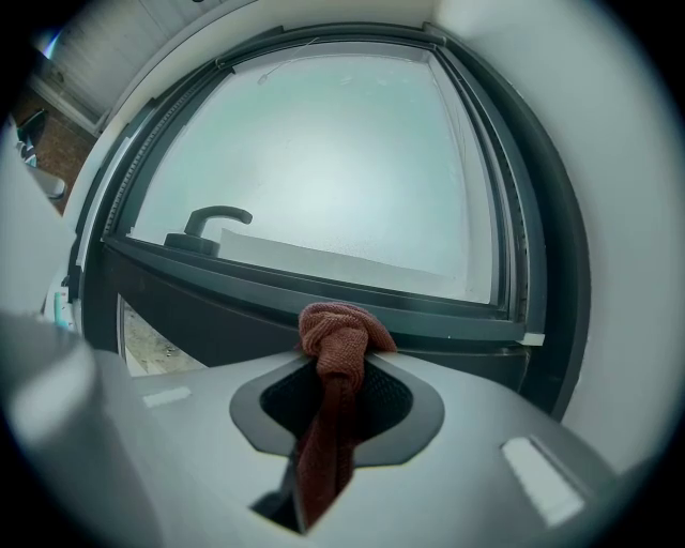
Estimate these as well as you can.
> So how far away from us is the cloth located at x=335, y=339 in this picture (centimeters)? Just the number.
8.5
> So how far away from us is the surface at x=431, y=349 in this picture (centimeters)? Just the number.
10.7
> Compared with the surface at x=259, y=147, is the surface at x=284, y=238 farther from the camera? Write 1 for yes and 0 for no.
0
> The surface at x=456, y=294 vs the surface at x=280, y=332: is the first one nearer the camera? Write 1 for yes and 0 for no.
0
> Tell me how far into the scene the surface at x=349, y=168 sits, measured from the camera. Use centimeters. Just the number.
21.0
